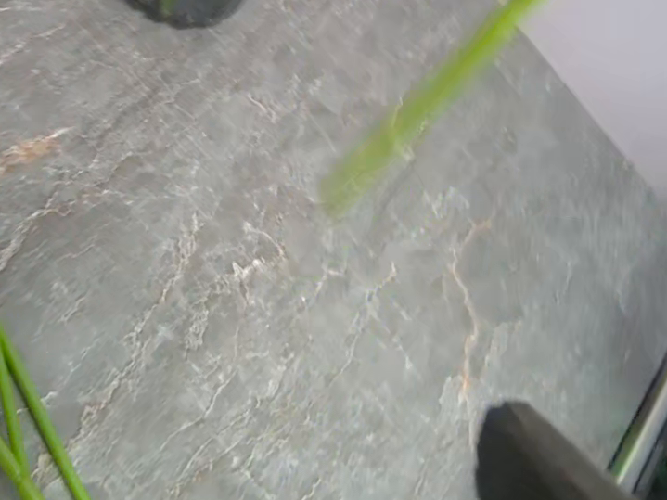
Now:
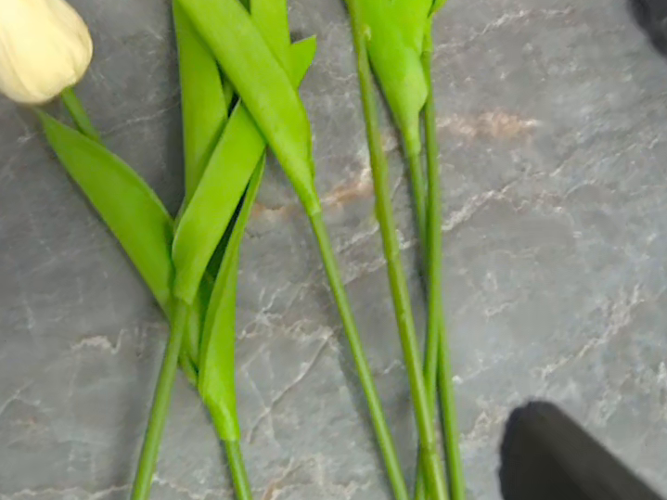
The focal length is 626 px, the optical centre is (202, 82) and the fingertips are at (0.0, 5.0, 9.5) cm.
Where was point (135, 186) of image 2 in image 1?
out of view
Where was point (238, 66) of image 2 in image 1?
out of view
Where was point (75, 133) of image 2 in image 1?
out of view
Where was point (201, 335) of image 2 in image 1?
out of view
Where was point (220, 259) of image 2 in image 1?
out of view
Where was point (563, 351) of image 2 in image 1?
[145, 306]
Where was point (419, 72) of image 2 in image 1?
out of view
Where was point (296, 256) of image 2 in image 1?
out of view
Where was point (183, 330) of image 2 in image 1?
out of view
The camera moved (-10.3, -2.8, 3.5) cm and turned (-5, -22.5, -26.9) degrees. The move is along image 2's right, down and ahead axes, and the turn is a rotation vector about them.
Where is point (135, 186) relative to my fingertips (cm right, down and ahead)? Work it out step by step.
In image 1: out of view, so can't triangulate
Depth: about 21.2 cm
Right of the camera: about -2.2 cm
Down from the camera: about 3.3 cm
Offset = (right, down, depth) - fingertips = (-2.2, 3.3, 21.2) - (0.0, 5.0, 9.5) = (-2.2, -1.7, 11.7) cm
Between the fingers? no
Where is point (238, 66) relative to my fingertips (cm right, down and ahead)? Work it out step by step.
In image 1: out of view, so can't triangulate
Depth: about 22.4 cm
Right of the camera = (x - centre x) * depth / focal length = (238 - 202) * 22.4 / 626 = 1.3 cm
Down from the camera = (y - centre y) * depth / focal length = (66 - 82) * 22.4 / 626 = -0.6 cm
Offset = (right, down, depth) - fingertips = (1.3, -0.6, 22.4) - (0.0, 5.0, 9.5) = (1.3, -5.6, 12.9) cm
Between the fingers? no
